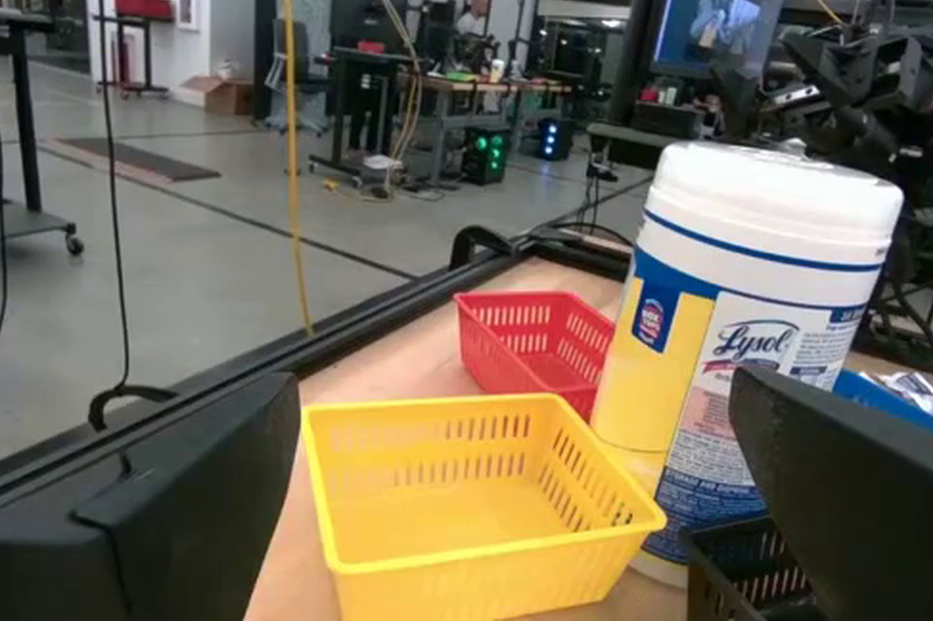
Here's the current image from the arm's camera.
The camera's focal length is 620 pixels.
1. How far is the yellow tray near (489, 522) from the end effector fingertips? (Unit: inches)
Estimated at 10.0 in.
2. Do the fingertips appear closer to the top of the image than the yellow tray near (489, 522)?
Yes.
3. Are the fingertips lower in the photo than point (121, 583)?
No.
